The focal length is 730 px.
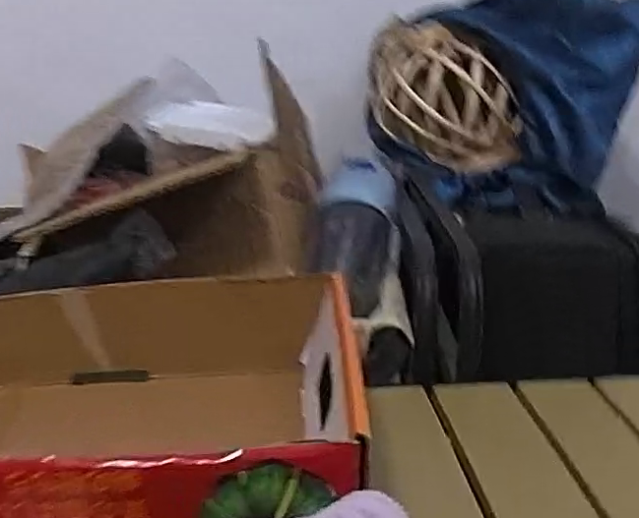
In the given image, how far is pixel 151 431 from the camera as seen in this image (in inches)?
17.33

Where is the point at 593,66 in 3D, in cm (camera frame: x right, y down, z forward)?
(32.8, -25.1, 83.8)

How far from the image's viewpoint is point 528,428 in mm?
433

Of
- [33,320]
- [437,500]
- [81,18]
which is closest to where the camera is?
[437,500]

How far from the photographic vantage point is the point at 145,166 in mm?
751

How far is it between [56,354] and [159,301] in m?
0.089

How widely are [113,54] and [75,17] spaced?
8.2 centimetres

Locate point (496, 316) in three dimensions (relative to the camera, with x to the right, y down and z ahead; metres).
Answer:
(0.168, 0.052, 0.684)

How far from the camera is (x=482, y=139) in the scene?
2.869 ft

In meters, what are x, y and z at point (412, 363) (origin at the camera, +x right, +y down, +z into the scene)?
(0.067, 0.075, 0.524)

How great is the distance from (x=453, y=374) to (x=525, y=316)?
0.207 meters

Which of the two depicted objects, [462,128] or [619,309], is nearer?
[619,309]

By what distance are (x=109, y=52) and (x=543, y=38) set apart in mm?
578

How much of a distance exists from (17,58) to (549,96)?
2.357 feet

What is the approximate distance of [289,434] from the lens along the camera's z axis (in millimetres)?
425

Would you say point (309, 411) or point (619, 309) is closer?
point (309, 411)

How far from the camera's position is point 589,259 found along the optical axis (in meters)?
0.698

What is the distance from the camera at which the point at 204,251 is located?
26.07 inches

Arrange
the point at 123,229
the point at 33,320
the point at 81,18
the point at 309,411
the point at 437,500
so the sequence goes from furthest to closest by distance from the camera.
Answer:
the point at 81,18, the point at 123,229, the point at 33,320, the point at 309,411, the point at 437,500

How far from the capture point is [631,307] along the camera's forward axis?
70.6 centimetres

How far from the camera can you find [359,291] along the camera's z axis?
0.602 metres

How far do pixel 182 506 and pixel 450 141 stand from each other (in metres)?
0.689

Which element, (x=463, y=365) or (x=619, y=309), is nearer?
(x=463, y=365)
